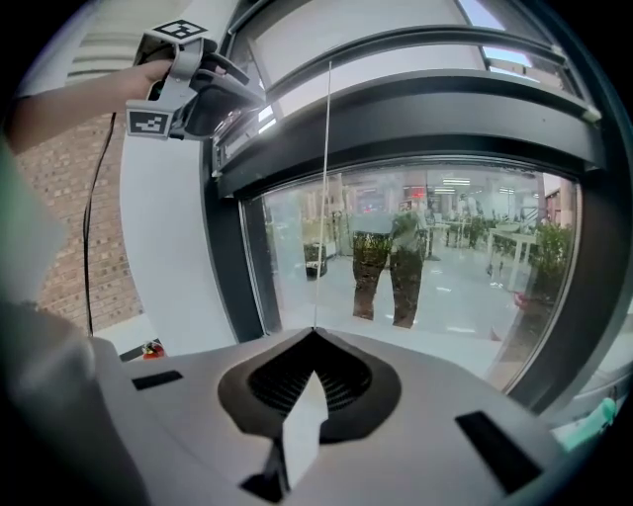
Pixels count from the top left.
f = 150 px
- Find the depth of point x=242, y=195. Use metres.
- about 0.429 metres
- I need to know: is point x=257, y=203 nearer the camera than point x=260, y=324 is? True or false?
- true
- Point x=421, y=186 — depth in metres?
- about 0.239 metres
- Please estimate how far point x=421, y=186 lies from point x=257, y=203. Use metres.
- about 0.467 metres
